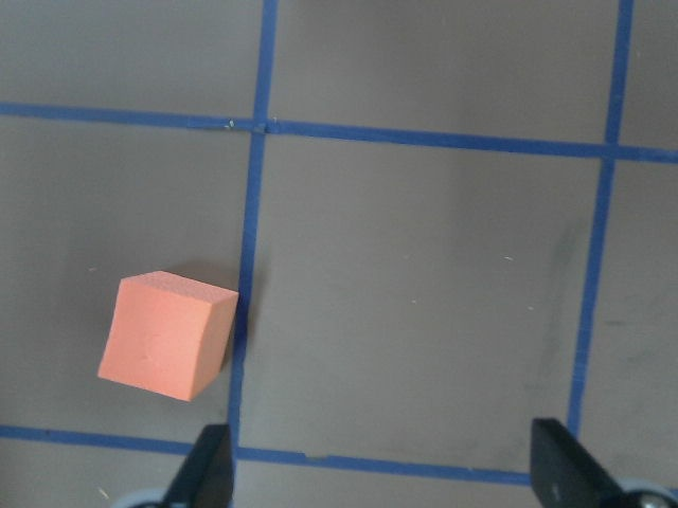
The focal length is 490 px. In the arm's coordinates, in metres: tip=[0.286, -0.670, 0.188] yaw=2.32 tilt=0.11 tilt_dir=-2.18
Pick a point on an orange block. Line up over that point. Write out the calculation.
Orange block: pixel (167, 334)
Spot straight below the gripper: (367, 337)
Error right in the picture ≈ -0.120 m
Error up in the picture ≈ 0.015 m
Picture right, in the arm's axes = (cos(yaw), sin(yaw)) = (cos(2.32), sin(2.32)) = (-0.681, 0.732)
Picture up, in the arm's axes = (-sin(yaw), cos(yaw)) = (-0.732, -0.681)
Move = error right · picture right + error up · picture up = -0.120 · (-0.681, 0.732) + 0.015 · (-0.732, -0.681) = (0.071, -0.098) m
Target = tip + move = (0.286, -0.670) + (0.071, -0.098) = (0.357, -0.768) m
Distance to move = √(0.071² + (-0.098)²) = 0.121 m
Lined up before moving (within 0.02 m)? 0.121 ≥ 0.02, so no
